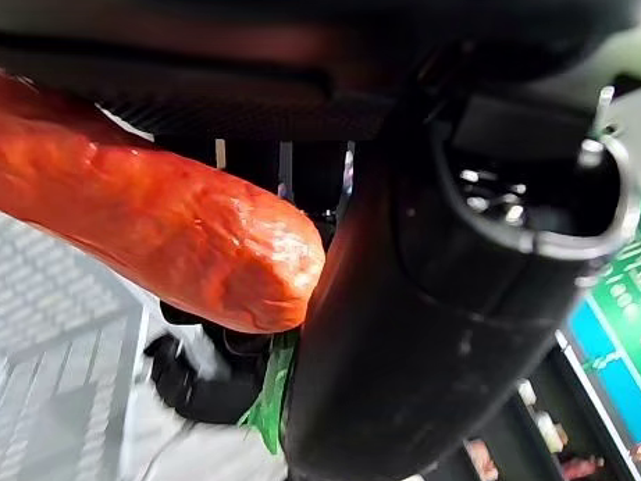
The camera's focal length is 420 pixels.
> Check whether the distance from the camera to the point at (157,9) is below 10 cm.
Yes
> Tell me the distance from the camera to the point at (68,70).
~6.2 cm
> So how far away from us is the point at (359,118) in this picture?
~6.9 cm
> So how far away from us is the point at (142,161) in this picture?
~7.5 cm
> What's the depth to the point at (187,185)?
~7.5 cm
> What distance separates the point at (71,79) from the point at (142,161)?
~1.7 cm
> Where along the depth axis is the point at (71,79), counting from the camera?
~6.5 cm
